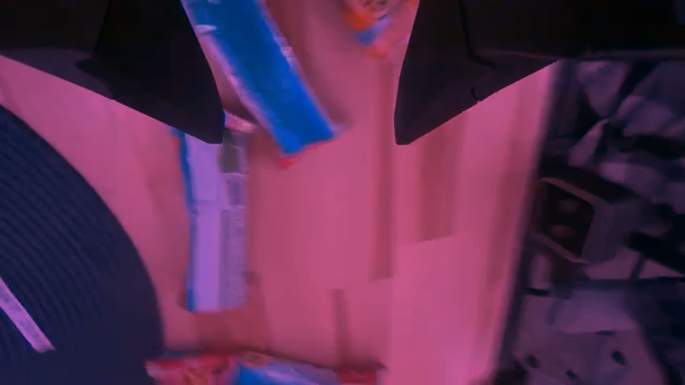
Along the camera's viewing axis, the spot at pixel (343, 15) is 0.160 m out.
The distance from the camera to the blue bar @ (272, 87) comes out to 0.153 m.
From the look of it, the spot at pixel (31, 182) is 0.159 m from the camera.
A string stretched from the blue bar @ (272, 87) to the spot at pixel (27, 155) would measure 0.115 m.
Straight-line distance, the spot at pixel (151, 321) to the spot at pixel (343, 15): 0.203 m.
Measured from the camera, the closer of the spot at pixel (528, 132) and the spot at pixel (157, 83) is the spot at pixel (157, 83).
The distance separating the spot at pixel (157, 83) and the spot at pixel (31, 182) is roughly 0.136 m.
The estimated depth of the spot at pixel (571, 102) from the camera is 0.203 m.
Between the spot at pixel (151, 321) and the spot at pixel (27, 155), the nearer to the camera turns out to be the spot at pixel (27, 155).
